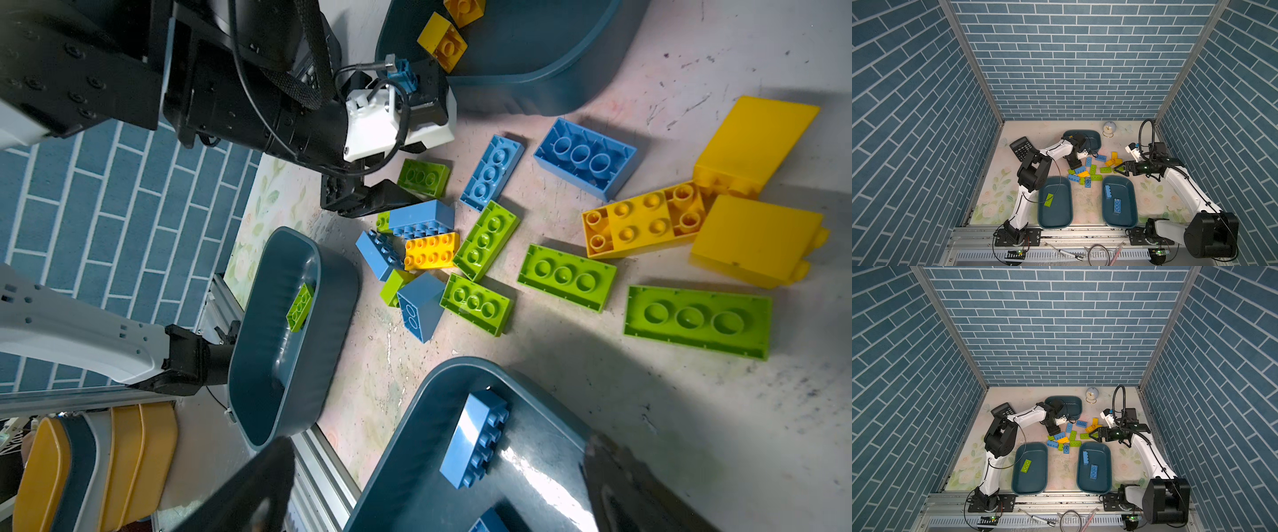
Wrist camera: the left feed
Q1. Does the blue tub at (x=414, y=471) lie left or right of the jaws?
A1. Left, as far as I can tell.

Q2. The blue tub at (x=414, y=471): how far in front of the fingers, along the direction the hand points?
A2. Around 9.9 cm to go.

